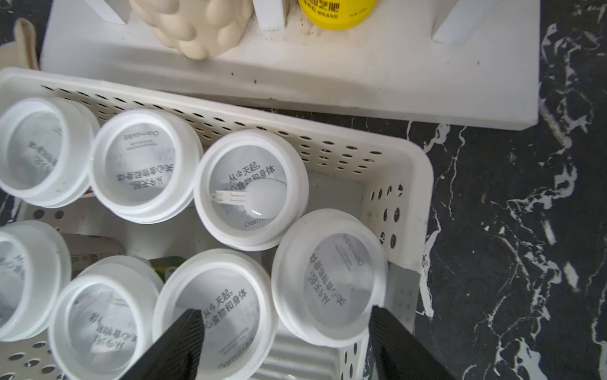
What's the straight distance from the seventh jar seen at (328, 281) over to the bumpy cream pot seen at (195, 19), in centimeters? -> roughly 19.7cm
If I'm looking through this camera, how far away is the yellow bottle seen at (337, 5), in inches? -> About 7.1in.
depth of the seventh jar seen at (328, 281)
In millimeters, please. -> Roughly 131mm.
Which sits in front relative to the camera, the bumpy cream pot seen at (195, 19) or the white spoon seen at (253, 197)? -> Looks like the white spoon.
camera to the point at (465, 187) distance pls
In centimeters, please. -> Approximately 21.4cm.
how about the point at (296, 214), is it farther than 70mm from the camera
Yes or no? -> Yes.
